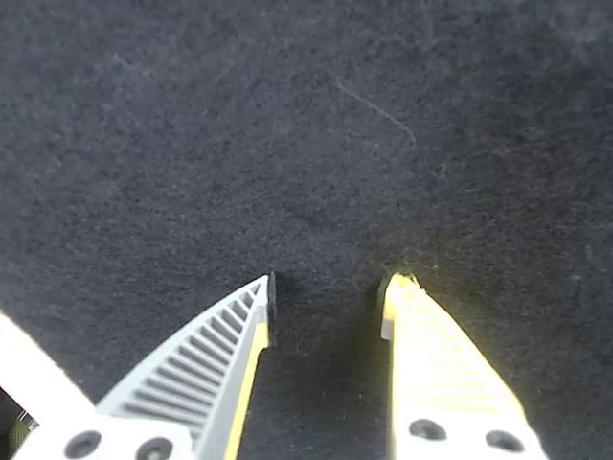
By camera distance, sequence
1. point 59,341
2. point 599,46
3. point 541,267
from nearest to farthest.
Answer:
point 599,46, point 541,267, point 59,341

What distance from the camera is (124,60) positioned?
0.453 feet

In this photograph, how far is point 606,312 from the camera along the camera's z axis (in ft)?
0.50

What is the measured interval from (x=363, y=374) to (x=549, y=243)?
84 mm

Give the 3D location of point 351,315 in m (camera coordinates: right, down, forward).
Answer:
(0.017, 0.032, 0.164)

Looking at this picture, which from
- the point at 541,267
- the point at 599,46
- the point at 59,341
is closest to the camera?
the point at 599,46

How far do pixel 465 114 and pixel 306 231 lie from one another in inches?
2.51

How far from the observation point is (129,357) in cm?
18.1

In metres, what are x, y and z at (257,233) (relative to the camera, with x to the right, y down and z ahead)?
(-0.018, 0.001, 0.155)

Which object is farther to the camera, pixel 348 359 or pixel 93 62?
pixel 348 359

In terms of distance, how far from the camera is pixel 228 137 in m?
0.14

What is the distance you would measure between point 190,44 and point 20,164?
7.6 centimetres

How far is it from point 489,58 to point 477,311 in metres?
0.09

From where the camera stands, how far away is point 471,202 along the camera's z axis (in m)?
0.14

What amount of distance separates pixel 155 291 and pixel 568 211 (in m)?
0.15

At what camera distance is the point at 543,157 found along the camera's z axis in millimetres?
137

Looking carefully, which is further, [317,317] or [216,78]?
[317,317]

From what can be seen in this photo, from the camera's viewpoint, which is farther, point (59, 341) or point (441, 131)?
point (59, 341)

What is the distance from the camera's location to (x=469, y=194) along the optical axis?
0.14 meters

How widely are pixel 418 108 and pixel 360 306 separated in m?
0.07

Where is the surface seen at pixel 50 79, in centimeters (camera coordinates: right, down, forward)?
(-8.4, -5.0, 14.2)

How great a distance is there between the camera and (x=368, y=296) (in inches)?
6.31

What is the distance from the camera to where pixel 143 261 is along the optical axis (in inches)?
6.46
